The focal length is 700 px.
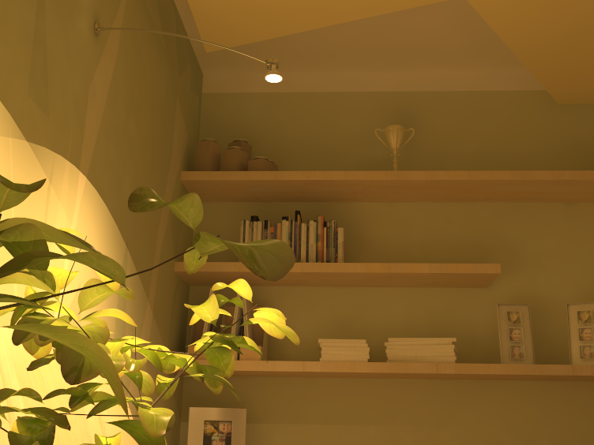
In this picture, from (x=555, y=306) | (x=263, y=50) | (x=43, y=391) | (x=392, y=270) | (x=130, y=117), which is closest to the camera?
(x=43, y=391)

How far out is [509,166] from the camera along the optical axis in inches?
128

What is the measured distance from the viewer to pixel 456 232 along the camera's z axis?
10.4 feet

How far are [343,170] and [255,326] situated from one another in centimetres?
84

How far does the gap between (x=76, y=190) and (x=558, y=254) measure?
2.17m

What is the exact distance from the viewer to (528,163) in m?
3.24

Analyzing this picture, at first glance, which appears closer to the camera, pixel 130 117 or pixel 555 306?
pixel 130 117

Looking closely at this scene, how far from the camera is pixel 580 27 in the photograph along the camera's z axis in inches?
101

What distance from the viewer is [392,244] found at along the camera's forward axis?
3.17 meters

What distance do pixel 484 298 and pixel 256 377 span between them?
106cm

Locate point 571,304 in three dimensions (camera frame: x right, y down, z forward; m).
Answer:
(1.14, 0.34, 2.88)

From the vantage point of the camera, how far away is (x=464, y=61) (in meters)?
3.30

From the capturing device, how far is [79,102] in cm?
187

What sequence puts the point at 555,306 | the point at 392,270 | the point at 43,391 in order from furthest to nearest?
the point at 555,306 → the point at 392,270 → the point at 43,391

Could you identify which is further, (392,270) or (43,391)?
(392,270)

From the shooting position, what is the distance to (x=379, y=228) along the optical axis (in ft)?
10.5

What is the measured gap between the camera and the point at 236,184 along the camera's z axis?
304 cm

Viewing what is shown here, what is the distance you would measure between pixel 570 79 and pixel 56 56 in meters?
2.13

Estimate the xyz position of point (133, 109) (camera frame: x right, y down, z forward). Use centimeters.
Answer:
(-54, -38, 234)

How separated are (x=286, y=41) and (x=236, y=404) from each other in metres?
1.62

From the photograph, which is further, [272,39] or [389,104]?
[389,104]

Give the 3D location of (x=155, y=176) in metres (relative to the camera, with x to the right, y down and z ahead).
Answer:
(-0.52, -0.17, 2.61)

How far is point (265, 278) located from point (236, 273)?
8.49ft
